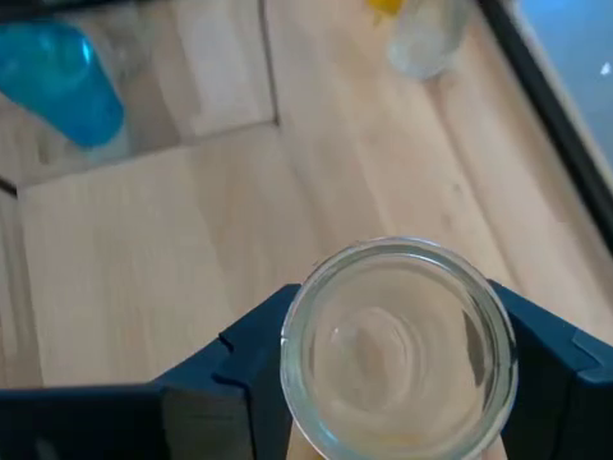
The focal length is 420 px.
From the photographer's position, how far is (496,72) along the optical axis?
0.406m

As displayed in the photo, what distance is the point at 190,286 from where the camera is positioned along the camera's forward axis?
300mm

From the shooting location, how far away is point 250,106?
0.396 meters

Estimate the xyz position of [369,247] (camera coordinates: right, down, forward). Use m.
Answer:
(0.013, 0.004, 0.087)

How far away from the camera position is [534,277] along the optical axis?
1.122ft

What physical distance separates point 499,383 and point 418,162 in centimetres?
32.0

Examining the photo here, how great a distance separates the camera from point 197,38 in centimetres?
42.0

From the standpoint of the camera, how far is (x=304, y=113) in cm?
39.3

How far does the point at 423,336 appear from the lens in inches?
3.33

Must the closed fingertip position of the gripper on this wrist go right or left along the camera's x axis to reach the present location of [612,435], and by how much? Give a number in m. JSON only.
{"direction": "right", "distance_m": 0.018}

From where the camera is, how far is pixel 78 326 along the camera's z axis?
0.293 metres

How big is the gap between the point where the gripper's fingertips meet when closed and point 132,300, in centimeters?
23.7

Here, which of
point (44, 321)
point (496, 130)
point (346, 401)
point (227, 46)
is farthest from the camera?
point (227, 46)

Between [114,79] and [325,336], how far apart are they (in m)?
0.398

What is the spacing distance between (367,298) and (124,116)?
37.3 cm

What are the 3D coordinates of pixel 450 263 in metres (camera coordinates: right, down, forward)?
(0.030, 0.007, 0.084)

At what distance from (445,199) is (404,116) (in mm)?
90

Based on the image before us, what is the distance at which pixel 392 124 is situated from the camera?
389mm

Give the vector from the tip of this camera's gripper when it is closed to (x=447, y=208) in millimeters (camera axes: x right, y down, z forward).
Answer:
(105, -38, 255)

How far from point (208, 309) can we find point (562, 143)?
1.129 ft

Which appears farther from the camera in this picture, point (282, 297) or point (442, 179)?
point (442, 179)

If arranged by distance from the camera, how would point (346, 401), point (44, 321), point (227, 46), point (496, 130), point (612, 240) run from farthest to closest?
point (227, 46)
point (496, 130)
point (612, 240)
point (44, 321)
point (346, 401)

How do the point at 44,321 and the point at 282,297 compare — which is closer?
the point at 282,297

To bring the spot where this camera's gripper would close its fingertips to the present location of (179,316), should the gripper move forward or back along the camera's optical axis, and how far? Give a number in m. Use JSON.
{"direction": "forward", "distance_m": 0.186}

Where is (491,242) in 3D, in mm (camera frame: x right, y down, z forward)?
(162, 11, 352)

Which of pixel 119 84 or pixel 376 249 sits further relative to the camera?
pixel 119 84

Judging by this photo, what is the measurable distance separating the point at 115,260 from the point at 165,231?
3.8 centimetres
